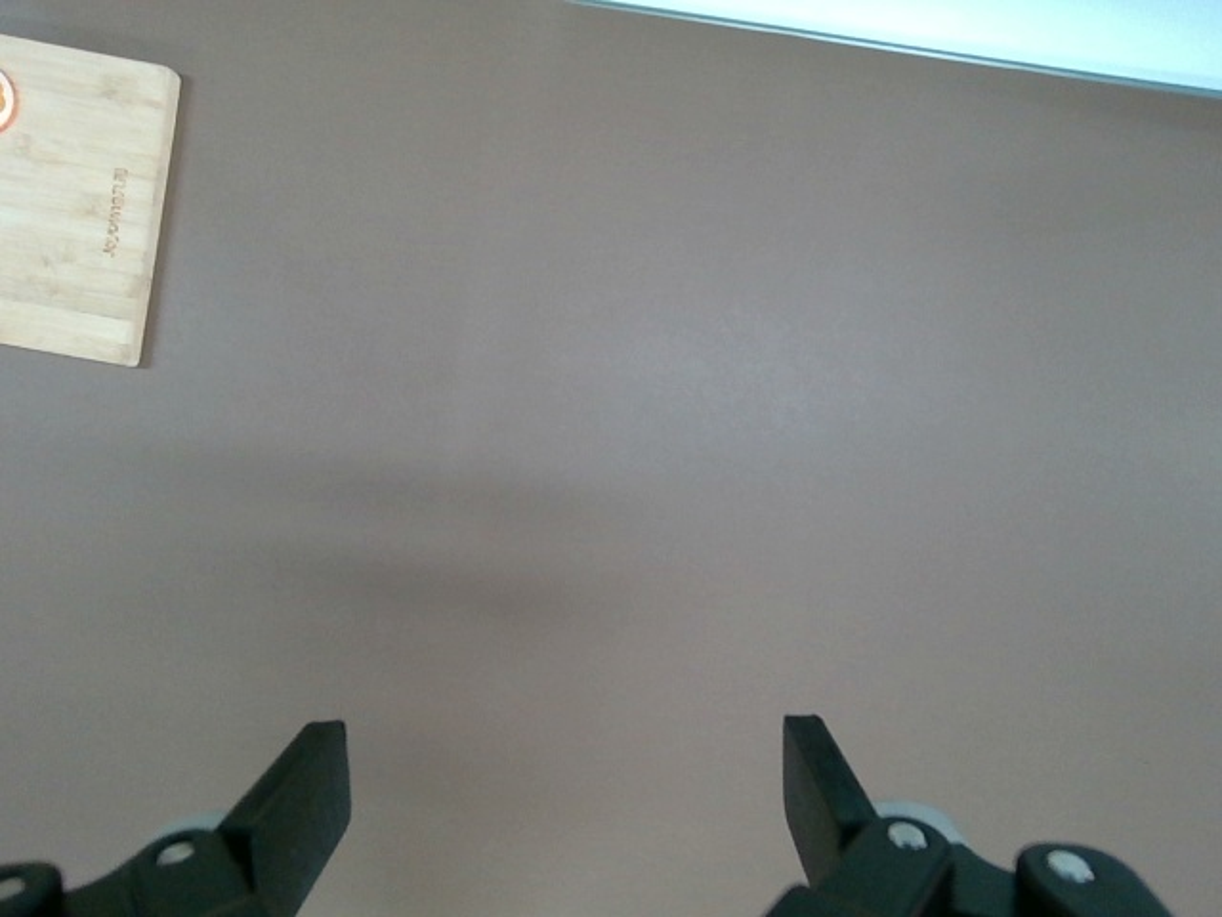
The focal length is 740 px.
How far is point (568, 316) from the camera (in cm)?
60.3
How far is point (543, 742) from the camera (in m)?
0.622
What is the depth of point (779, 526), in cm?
61.1
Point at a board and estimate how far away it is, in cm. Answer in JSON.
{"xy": [86, 119], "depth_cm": 58.3}
